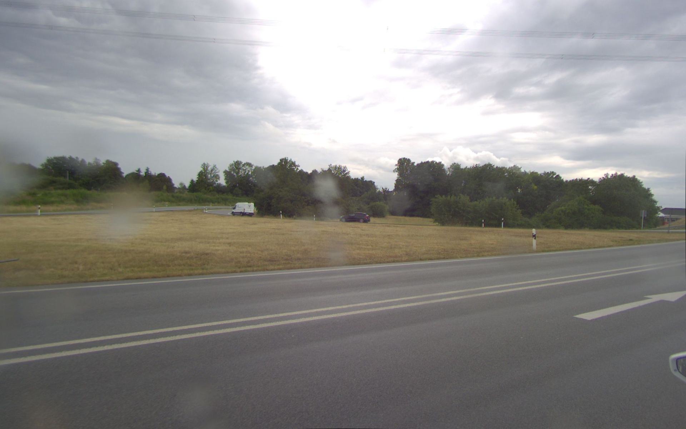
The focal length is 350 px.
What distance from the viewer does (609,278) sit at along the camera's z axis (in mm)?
8745

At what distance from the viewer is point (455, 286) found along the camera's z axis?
24.1 feet

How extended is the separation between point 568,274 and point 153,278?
10253 mm

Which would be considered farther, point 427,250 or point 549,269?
point 427,250

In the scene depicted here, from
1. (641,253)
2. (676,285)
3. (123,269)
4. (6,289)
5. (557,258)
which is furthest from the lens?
(641,253)

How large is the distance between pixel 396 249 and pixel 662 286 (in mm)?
8854

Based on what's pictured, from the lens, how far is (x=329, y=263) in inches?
424

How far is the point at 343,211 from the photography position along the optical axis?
73174mm

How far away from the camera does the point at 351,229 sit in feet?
82.3

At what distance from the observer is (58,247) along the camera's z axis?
12.3 metres

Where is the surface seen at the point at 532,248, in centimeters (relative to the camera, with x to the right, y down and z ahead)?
(868, 140, 1637)

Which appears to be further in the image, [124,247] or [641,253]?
[641,253]

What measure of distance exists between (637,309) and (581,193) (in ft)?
244

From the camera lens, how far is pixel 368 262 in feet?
35.5

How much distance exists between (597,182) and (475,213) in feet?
85.1

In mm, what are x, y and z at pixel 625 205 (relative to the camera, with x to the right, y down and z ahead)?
(53149, -2092, 66869)

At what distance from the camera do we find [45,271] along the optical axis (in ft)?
28.5

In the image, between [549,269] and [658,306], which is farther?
[549,269]

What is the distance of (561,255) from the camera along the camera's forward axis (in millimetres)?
13372

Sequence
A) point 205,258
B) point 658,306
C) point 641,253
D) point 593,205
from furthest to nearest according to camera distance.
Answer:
point 593,205, point 641,253, point 205,258, point 658,306

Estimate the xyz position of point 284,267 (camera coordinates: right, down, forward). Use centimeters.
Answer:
(-168, 132, 967)

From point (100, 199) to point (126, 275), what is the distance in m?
79.6

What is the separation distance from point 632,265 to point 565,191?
224 ft
